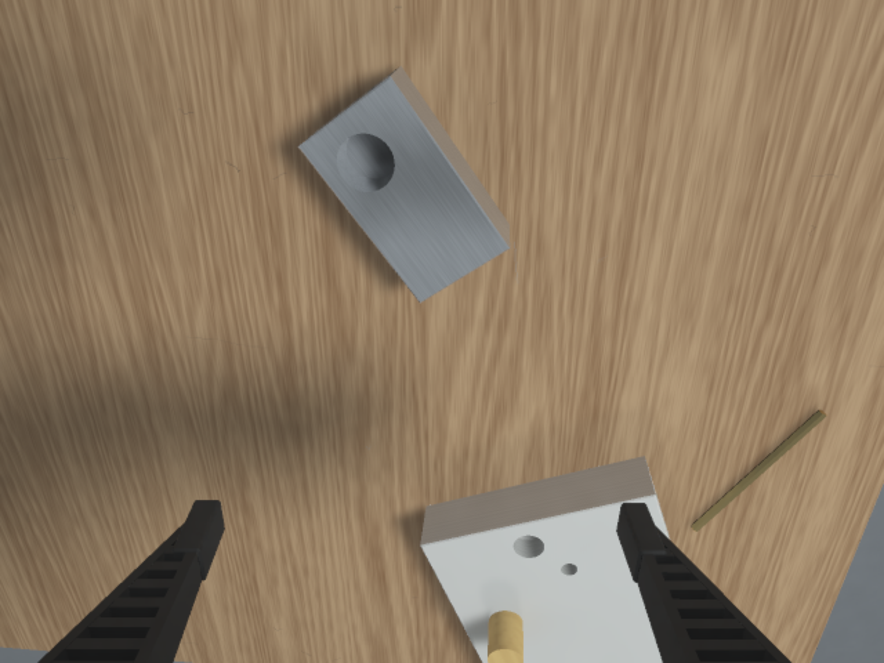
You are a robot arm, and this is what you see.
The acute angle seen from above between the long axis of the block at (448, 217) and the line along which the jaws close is 53 degrees.
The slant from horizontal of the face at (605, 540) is 0 degrees.
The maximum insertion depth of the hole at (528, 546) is 0.01 m.
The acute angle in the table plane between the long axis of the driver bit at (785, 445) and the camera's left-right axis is 60 degrees.
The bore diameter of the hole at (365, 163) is 0.02 m.
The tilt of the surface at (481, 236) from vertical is 90 degrees.
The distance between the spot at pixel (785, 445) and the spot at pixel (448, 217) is 0.16 m.
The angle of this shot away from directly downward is 29 degrees.
